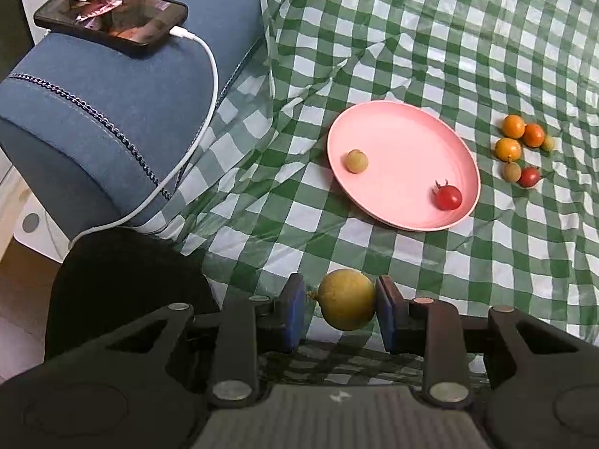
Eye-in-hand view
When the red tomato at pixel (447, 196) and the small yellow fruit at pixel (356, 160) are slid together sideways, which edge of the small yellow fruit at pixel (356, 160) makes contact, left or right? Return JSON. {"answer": "right"}
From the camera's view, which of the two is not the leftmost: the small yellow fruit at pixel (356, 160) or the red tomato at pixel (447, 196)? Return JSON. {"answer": "the red tomato"}
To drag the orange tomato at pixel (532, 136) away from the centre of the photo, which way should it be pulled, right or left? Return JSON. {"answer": "right"}
